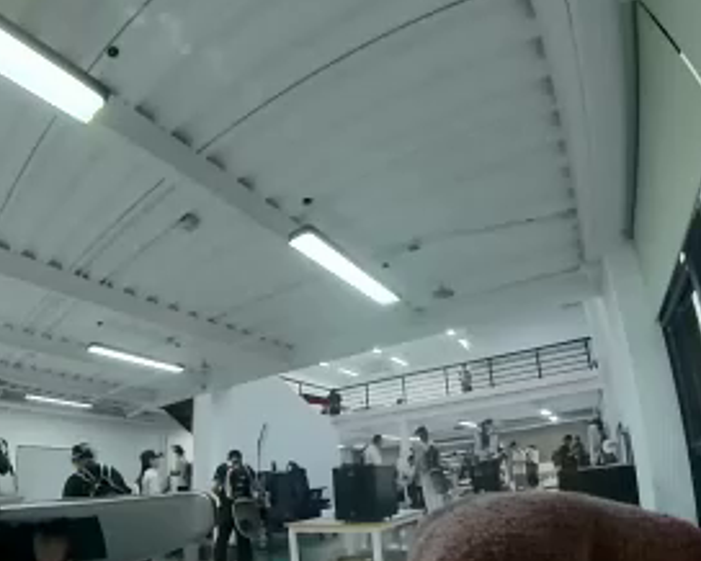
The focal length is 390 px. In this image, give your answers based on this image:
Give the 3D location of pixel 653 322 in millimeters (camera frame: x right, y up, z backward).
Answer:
(1935, -179, -2038)

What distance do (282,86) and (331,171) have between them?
0.658 metres

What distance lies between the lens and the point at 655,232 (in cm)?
167.5

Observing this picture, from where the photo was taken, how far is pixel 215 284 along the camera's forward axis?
12.494ft

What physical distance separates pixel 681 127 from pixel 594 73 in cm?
54.3

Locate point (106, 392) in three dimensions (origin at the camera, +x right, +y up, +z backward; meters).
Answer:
(-3.791, -1.498, -5.572)

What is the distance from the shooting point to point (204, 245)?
3257 mm

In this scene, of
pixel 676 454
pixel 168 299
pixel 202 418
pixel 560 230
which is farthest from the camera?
pixel 202 418

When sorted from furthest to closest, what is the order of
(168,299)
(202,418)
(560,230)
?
(202,418) → (168,299) → (560,230)

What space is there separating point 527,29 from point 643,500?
2814 millimetres

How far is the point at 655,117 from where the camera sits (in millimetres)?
1308

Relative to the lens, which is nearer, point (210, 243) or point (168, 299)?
point (210, 243)

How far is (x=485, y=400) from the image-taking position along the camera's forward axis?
4566mm

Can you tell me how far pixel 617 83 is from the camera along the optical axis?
1448mm

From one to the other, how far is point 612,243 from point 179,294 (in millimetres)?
3878

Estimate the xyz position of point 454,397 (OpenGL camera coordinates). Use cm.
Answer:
(132.8, -149.5, -473.9)

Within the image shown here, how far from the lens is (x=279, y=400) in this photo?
5.291 meters

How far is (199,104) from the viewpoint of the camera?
2.101 meters

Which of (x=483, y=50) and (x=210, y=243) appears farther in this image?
(x=210, y=243)

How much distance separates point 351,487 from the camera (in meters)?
3.023

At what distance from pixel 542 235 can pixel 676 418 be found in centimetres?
183.6

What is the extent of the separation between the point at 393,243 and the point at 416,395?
101.14 inches

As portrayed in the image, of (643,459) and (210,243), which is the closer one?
(643,459)
